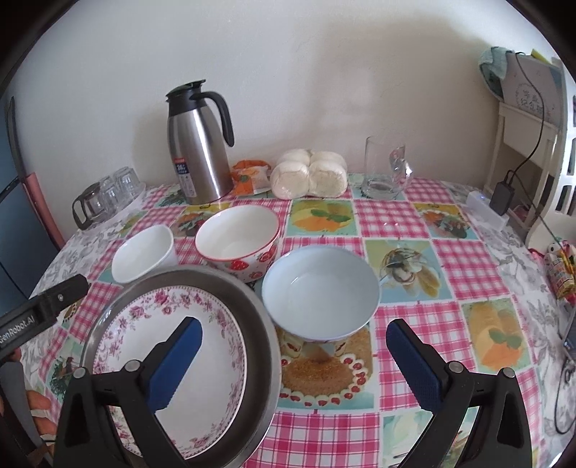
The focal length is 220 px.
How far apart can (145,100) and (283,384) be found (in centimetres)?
76.0

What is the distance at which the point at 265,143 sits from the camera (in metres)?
0.523

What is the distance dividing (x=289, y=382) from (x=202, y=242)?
20.0 centimetres

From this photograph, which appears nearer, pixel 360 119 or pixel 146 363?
pixel 146 363

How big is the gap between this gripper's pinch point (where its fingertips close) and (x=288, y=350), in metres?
0.109

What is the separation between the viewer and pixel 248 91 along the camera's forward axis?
427 millimetres

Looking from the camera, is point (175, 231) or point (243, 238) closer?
point (243, 238)

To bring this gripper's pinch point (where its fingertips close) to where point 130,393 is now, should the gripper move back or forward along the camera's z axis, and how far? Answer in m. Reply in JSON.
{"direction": "back", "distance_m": 0.081}

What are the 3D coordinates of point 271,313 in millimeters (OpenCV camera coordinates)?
(-18, 53, 191)

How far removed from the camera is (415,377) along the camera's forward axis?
70mm

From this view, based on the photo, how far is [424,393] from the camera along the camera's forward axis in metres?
0.062

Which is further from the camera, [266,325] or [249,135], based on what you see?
[249,135]

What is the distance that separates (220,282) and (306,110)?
18.09 inches

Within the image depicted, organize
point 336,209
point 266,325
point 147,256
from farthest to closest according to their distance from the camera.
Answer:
point 336,209, point 147,256, point 266,325

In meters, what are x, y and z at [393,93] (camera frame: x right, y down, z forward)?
(0.244, -0.387, 0.388)

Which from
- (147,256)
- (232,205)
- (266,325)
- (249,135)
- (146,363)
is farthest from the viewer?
(249,135)

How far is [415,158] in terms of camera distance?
0.490 m

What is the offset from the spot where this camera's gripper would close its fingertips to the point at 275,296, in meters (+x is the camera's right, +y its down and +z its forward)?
(-0.017, 0.006, 0.090)

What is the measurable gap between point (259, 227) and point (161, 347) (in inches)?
9.83

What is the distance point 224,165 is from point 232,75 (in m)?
0.245

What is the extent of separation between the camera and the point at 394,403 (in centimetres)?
16.0

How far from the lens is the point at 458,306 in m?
0.223

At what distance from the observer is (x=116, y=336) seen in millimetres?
178

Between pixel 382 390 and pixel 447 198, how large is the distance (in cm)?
43.6

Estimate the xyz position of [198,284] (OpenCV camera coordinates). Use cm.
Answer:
(-10.1, 3.3, 22.2)

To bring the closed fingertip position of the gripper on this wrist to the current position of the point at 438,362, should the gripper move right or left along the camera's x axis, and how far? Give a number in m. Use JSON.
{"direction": "right", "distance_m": 0.055}

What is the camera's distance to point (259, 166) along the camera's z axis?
47.7 cm
